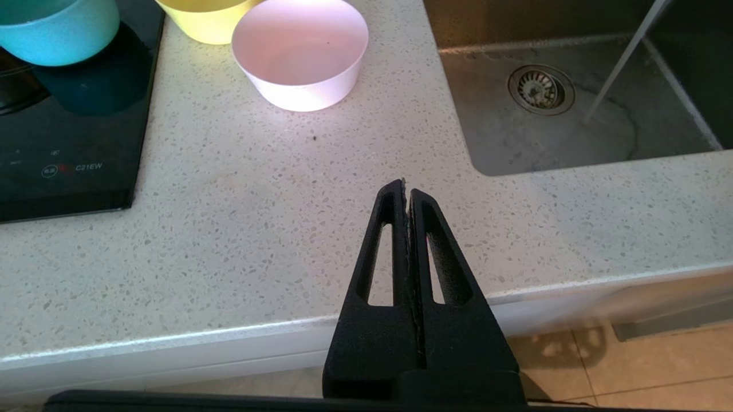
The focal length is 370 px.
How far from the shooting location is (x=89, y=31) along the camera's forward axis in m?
0.346

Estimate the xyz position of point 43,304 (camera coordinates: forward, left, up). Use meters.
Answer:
(0.273, 0.243, -0.070)

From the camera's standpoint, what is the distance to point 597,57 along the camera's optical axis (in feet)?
2.074

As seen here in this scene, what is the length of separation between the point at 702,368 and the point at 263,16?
1168 mm

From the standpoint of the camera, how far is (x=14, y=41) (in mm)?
332

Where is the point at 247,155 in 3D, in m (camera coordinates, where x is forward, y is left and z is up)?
(0.327, 0.107, 0.049)

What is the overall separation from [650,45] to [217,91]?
0.724 m

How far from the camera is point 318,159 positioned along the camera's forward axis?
324mm

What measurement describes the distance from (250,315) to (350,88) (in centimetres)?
21.7

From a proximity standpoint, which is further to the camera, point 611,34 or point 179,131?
point 611,34

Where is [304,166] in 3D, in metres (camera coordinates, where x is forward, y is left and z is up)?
(0.321, 0.055, 0.038)

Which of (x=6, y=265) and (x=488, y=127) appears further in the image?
(x=488, y=127)

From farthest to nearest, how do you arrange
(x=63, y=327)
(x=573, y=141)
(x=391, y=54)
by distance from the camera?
(x=573, y=141), (x=391, y=54), (x=63, y=327)

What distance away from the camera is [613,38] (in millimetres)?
650

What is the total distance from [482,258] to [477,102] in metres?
0.376

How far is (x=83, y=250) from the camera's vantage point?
11.45 inches

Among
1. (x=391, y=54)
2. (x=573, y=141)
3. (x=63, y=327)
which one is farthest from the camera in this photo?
(x=573, y=141)

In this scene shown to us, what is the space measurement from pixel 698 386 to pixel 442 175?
98.4 centimetres

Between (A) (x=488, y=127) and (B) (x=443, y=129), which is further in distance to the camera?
(A) (x=488, y=127)

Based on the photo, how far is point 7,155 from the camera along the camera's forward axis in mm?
325

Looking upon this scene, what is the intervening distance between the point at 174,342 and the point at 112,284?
6.7 cm

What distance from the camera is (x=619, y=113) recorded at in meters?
0.588

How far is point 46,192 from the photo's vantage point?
0.307m
